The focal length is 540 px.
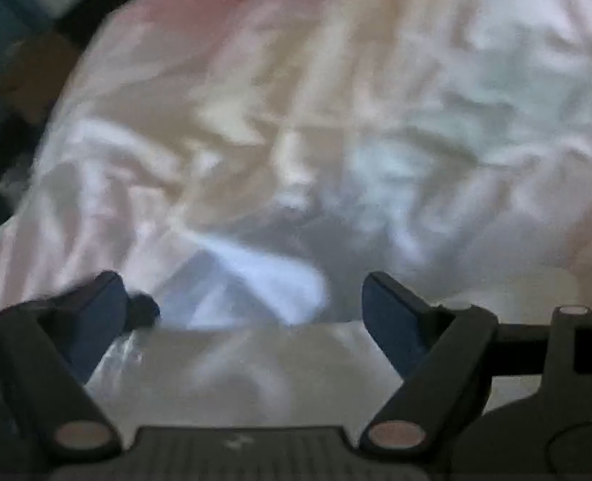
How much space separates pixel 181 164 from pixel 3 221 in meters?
0.863

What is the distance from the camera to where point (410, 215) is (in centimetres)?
28.9

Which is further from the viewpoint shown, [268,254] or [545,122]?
[268,254]

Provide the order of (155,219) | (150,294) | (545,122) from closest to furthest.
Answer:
(545,122)
(150,294)
(155,219)

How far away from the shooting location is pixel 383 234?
29.4cm

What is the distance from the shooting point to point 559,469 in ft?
0.179

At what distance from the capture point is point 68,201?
0.539 metres

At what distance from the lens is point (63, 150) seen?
61.7 centimetres

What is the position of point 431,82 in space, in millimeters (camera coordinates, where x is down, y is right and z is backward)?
(-104, 93, -344)

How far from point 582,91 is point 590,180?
0.062 meters

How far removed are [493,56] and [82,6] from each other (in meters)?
1.415

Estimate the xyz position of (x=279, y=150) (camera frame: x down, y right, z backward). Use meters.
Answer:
(-0.069, -0.012, -0.404)

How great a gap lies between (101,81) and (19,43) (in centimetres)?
123.9

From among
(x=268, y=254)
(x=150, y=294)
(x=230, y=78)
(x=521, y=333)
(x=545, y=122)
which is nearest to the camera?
(x=521, y=333)

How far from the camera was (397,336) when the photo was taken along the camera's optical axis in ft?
0.366

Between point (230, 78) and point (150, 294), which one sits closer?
point (150, 294)

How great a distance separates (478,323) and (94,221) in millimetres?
450

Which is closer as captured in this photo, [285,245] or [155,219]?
[285,245]

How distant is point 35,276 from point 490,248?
42.8 cm

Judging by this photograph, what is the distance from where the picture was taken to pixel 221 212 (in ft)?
1.275

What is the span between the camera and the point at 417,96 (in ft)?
1.134

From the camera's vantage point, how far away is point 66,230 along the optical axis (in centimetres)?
50.4

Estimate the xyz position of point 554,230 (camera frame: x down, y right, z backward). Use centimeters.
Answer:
(-0.1, 11.9, -22.8)
